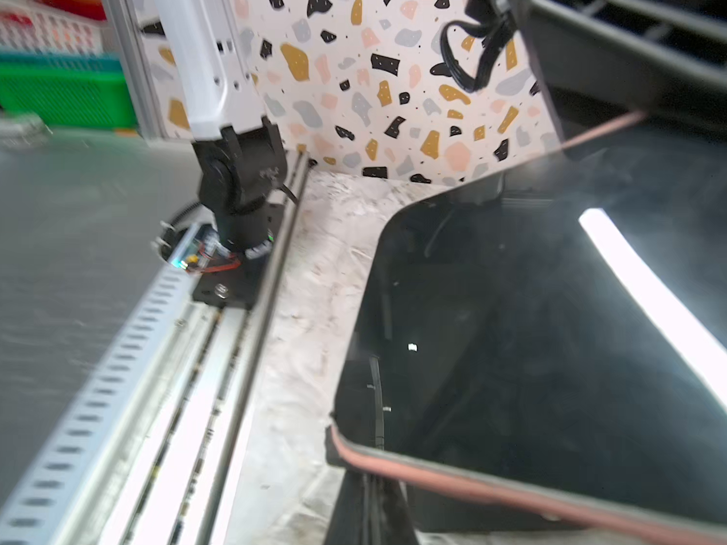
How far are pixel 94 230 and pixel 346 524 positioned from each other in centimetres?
51.2

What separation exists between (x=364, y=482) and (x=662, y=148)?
9.6 centimetres

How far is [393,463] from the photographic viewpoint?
72 mm

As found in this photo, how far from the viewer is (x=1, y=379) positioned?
0.282 m

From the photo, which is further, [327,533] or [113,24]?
[113,24]

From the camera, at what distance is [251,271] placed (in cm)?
39.8

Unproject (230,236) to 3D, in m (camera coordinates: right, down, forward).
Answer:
(-0.160, -0.041, 0.398)

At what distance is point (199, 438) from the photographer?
270 mm

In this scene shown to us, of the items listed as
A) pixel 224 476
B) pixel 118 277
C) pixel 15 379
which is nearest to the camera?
pixel 224 476

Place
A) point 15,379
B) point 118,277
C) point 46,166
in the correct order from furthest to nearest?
1. point 46,166
2. point 118,277
3. point 15,379

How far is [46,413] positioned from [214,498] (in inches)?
6.13

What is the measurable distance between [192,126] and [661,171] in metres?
0.356

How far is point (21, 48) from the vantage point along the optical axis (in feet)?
1.768

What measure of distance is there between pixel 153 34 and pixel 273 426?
2.067 feet

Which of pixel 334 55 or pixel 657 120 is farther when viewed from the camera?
pixel 334 55

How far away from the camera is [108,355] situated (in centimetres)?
30.8

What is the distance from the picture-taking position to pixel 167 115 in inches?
24.63

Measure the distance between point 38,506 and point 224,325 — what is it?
17.3 cm

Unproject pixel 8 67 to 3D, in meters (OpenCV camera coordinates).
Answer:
(-0.576, -0.312, 0.542)

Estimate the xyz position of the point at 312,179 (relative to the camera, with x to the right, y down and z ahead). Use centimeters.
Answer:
(-9.4, -16.1, 60.6)

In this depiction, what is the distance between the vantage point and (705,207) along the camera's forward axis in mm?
67

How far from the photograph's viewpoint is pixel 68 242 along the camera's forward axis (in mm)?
409

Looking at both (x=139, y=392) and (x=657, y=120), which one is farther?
(x=139, y=392)
